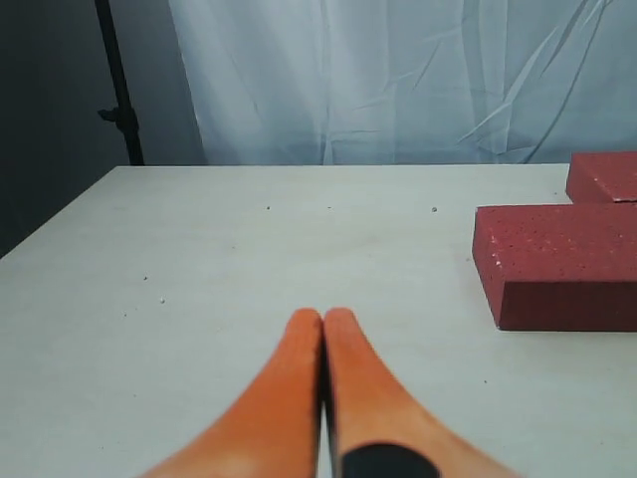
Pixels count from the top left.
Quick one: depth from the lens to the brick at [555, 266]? Looks like 378 mm.
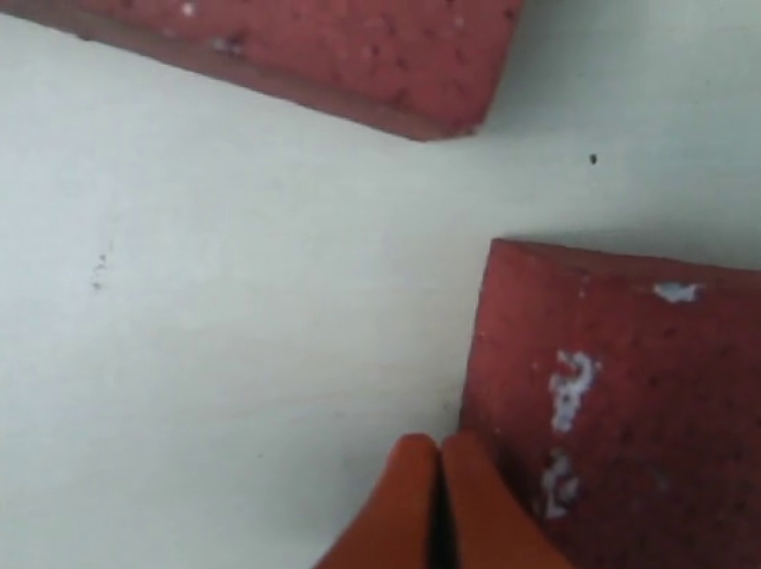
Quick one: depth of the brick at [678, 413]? Looks like 104 mm.
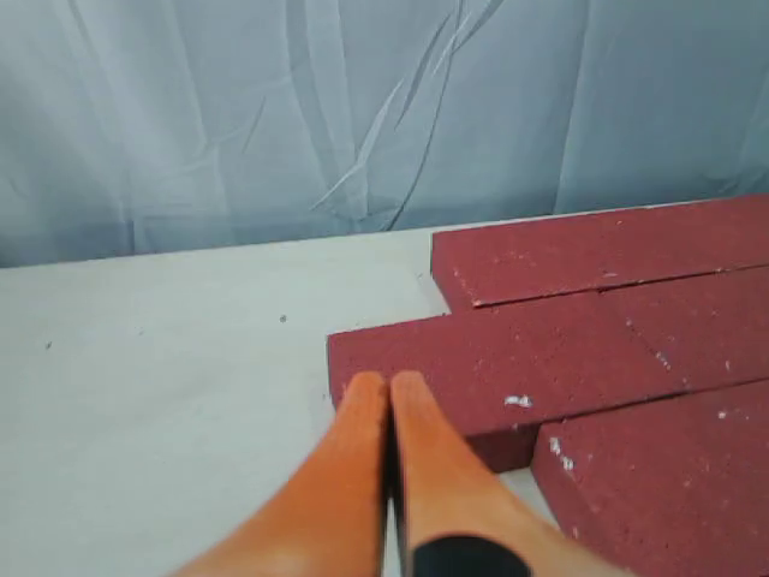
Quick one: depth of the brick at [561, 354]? Looks like 443 mm.
